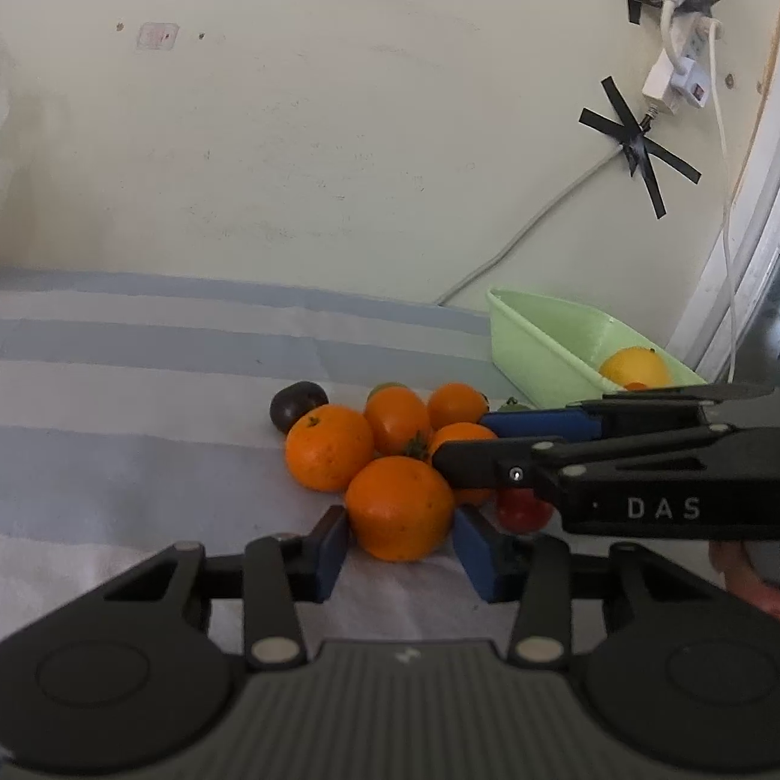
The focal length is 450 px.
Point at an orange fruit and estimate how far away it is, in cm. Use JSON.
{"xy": [401, 502], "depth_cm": 15.1}
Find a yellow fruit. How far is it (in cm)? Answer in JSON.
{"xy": [634, 364], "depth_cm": 28.8}
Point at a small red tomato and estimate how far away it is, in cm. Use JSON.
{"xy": [521, 513], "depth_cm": 18.6}
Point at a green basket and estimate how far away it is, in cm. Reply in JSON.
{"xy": [551, 345], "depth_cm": 26.6}
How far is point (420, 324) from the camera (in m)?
0.389
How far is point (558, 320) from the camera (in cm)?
39.1
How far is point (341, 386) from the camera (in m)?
0.258
